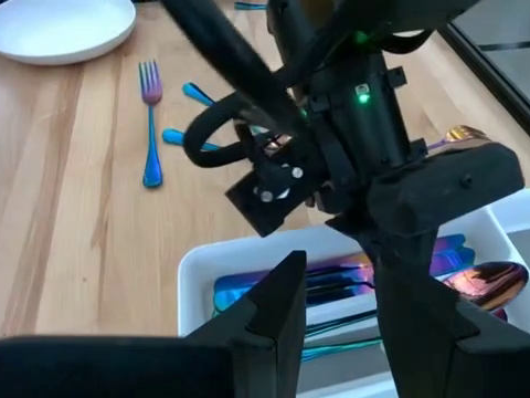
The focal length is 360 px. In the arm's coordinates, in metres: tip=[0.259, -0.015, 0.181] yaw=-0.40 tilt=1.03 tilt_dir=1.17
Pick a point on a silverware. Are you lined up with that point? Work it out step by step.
Silverware: pixel (151, 84)
Where the gripper would land, going straight down: (322, 389)
Error right in the picture ≈ -0.212 m
Error up in the picture ≈ 0.351 m
Picture right, in the arm's axes = (cos(yaw), sin(yaw)) = (cos(-0.40), sin(-0.40)) = (0.921, -0.389)
Picture up, in the arm's axes = (-sin(yaw), cos(yaw)) = (0.389, 0.921)
Move = error right * picture right + error up * picture up = -0.212 * (0.921, -0.389) + 0.351 * (0.389, 0.921) = (-0.059, 0.406) m
Target = tip + move = (0.259, -0.015) + (-0.059, 0.406) = (0.200, 0.391) m
Length of the move = sqrt((-0.059)^2 + 0.406^2) = 0.410 m
Lined up (within 0.02 m)? 0.410 >= 0.02, so no
